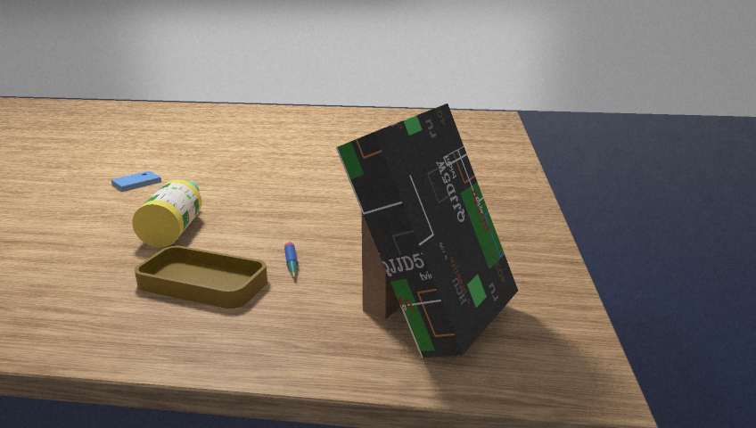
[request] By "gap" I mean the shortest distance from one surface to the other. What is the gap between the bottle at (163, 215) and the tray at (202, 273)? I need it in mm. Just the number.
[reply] 39
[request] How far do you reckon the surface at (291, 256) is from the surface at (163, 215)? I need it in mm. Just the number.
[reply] 188
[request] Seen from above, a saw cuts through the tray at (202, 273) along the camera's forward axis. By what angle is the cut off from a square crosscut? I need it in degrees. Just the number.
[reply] 19
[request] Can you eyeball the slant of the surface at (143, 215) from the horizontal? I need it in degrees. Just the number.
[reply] 90
